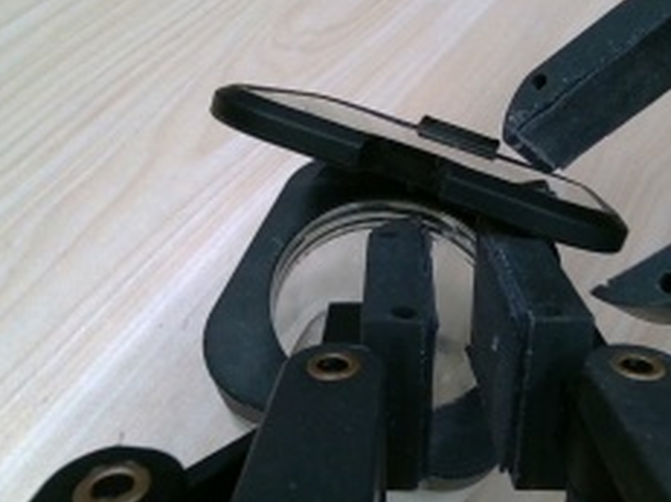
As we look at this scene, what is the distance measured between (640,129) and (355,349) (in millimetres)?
272

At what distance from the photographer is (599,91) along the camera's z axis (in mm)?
130

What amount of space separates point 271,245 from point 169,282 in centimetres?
10.4

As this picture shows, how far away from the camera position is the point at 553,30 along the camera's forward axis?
330 mm

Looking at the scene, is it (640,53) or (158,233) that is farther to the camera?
(158,233)

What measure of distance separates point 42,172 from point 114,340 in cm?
8.6

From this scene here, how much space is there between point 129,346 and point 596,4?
0.301 m

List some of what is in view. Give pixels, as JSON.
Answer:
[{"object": "small clear container", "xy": [323, 280]}]

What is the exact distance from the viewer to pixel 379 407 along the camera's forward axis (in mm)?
66

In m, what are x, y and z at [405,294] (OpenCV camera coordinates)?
(0.010, 0.006, 0.084)

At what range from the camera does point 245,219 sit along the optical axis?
26.1 centimetres

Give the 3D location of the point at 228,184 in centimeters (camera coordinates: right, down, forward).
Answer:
(-4.4, -2.8, 27.0)

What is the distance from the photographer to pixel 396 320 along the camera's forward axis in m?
0.078

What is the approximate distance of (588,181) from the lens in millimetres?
274

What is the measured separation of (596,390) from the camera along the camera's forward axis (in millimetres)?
68

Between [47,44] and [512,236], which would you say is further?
[47,44]

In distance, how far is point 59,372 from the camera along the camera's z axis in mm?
225

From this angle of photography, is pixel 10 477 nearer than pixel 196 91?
Yes
